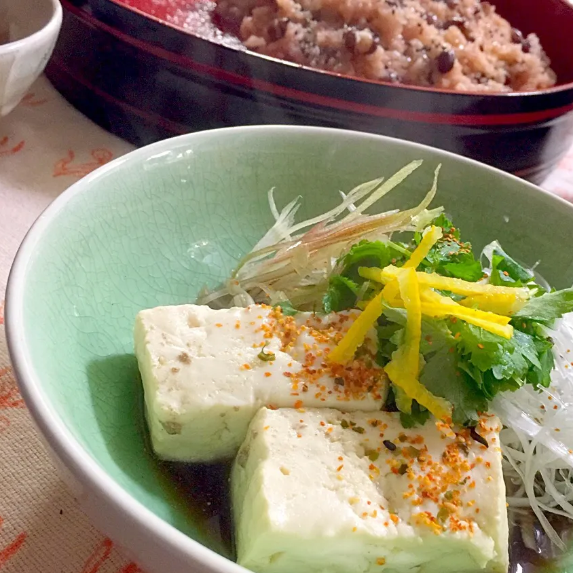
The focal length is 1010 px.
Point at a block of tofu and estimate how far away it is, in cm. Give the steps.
Location: (368, 500)
Opposite edges: (231, 490), (504, 508)
Size in pixels = √((504 − 231)² + (508 − 490)²) = 274 px
Actual size ≈ 5.8 cm
Distance = focal length × actual size ÷ size in pixels = 1010 × 5.8 ÷ 274 = 21.4 cm
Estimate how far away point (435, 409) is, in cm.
22.7
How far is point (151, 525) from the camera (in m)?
0.180
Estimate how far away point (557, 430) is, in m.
0.247
